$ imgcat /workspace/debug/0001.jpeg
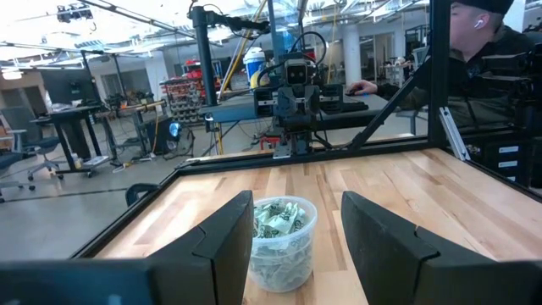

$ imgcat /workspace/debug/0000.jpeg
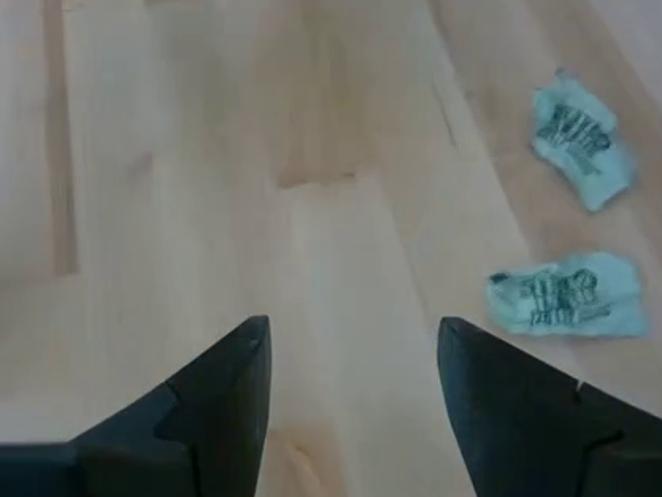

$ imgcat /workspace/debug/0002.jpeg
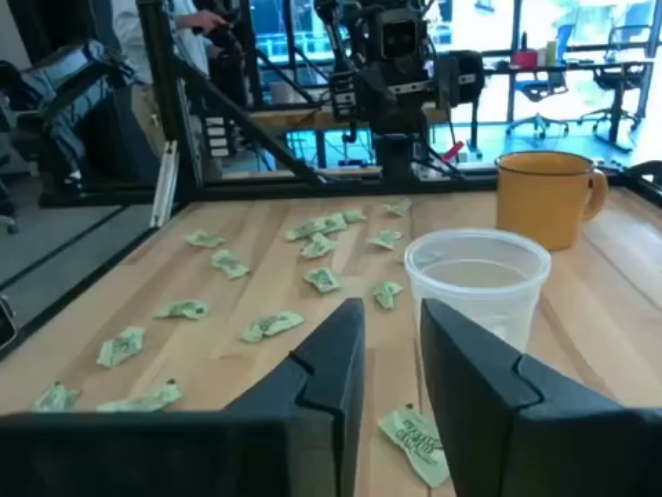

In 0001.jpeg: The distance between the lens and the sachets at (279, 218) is 0.29m.
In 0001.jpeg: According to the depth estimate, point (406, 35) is 3.31m from the camera.
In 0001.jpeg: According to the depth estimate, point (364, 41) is 3.34m from the camera.
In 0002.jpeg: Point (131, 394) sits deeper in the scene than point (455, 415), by 0.27m.
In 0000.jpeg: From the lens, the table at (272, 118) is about 0.23m away.
